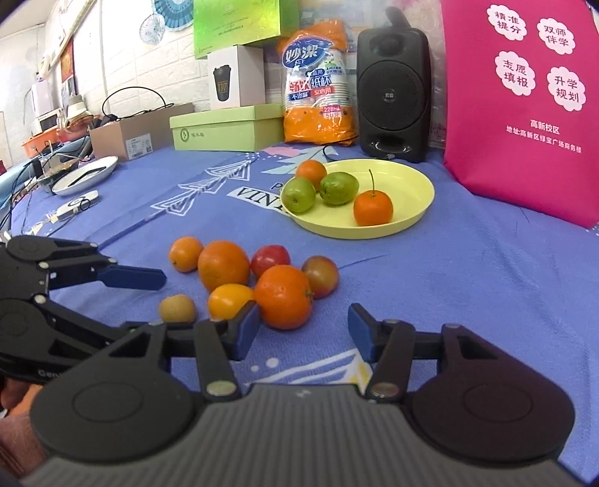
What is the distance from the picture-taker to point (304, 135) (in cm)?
55.9

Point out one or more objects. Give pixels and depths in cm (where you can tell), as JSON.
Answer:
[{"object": "yellow plate", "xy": [412, 180], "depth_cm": 36.0}, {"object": "red fruit", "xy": [270, 259]}, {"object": "white dish", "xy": [86, 174]}, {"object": "tan round fruit", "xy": [177, 308], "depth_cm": 18.2}]

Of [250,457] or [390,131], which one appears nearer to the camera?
[250,457]

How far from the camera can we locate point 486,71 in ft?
0.93

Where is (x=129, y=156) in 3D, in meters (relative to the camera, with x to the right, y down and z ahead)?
(-0.494, -0.243, 0.665)

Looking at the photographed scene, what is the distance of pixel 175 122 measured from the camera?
0.64 m

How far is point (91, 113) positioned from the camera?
1.18 metres

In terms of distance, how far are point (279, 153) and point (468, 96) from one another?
0.37 metres

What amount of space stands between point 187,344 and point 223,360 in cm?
2.2

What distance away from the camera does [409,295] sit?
8.20 inches

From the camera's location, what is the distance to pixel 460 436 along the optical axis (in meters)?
0.04

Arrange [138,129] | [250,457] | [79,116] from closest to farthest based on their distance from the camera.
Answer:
[250,457] → [138,129] → [79,116]

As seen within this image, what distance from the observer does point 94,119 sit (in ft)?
3.35

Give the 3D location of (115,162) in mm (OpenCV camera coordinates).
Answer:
(-495, -211, 605)

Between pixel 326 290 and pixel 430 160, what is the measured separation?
37.4 cm

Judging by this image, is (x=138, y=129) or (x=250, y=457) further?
(x=138, y=129)

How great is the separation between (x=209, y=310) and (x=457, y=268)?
211 mm

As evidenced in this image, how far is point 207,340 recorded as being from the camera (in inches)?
3.14
